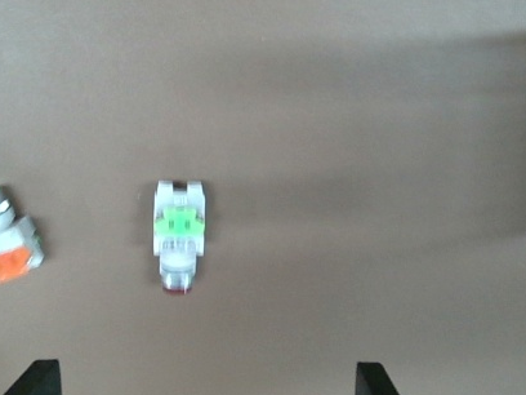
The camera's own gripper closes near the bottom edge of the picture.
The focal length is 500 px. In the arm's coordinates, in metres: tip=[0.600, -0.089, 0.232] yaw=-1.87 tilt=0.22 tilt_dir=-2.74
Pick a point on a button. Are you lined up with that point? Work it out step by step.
Button: pixel (179, 229)
Where the gripper would land: (185, 217)
Gap right in the image ~ -0.004 m
Gap up in the image ~ -0.008 m
Image right, in the arm's axes = (cos(yaw), sin(yaw)) = (cos(-1.87), sin(-1.87)) = (-0.295, -0.956)
Image up, in the arm's axes = (-sin(yaw), cos(yaw)) = (0.956, -0.295)
Move = gap right * image right + gap up * image up = -0.004 * (-0.295, -0.956) + (-0.008) * (0.956, -0.295) = (-0.006, 0.006) m
Goal = tip + move = (0.600, -0.089) + (-0.006, 0.006) = (0.594, -0.083) m
Distance to move = sqrt((-0.006)**2 + 0.006**2) = 0.008 m
Lined up (within 0.02 m)? 0.008 < 0.02, so yes
